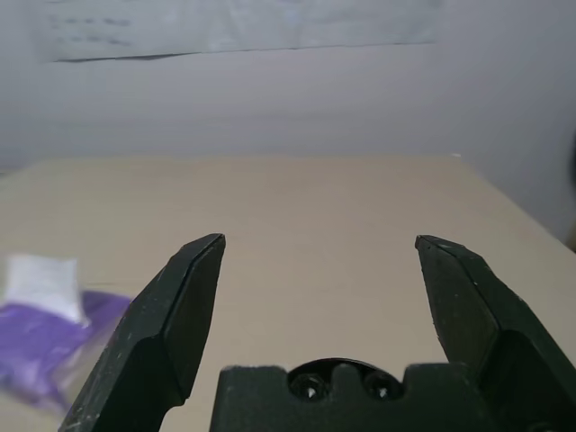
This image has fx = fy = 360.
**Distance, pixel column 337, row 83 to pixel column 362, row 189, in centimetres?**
69.1 cm or so.

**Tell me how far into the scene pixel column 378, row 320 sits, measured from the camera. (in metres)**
Depth: 0.396 m.

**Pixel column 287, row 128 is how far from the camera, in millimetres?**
1395 mm.

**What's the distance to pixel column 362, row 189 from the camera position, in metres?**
That's 0.770 m.

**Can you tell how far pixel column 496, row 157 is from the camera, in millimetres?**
Around 1380 mm.

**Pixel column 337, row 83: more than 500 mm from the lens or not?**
Yes.

